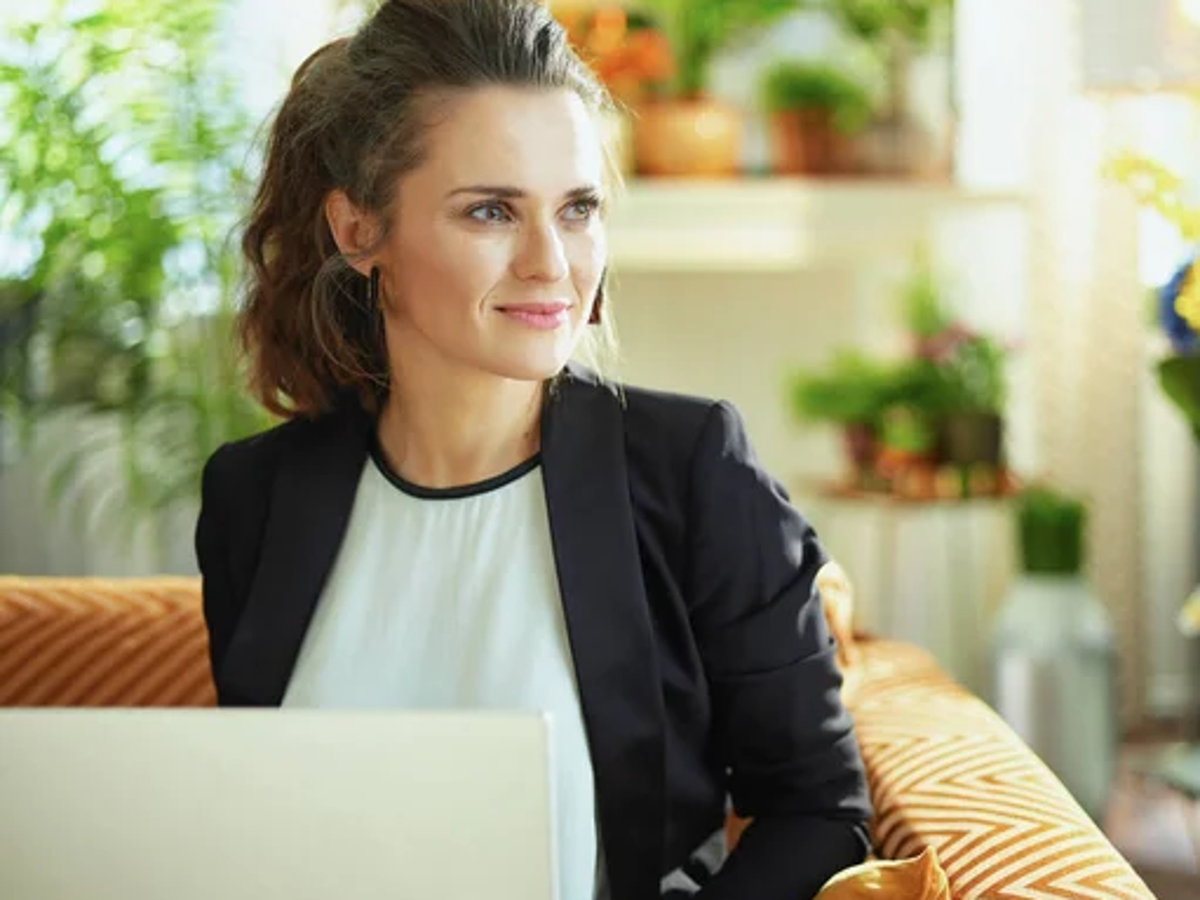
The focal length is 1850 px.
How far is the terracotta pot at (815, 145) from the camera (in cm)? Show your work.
Endpoints: (771, 142), (850, 142)
Real size ≈ 18.3 cm
Apparent size = 850 - 771 = 79 px
Distance = focal length * real size / apparent size = 1850 * 18.3 / 79 = 428.5 cm
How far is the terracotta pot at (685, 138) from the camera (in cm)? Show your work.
Endpoints: (631, 138), (740, 138)
Real size ≈ 24.8 cm
Apparent size = 740 - 631 = 109 px
Distance = focal length * real size / apparent size = 1850 * 24.8 / 109 = 420.9 cm
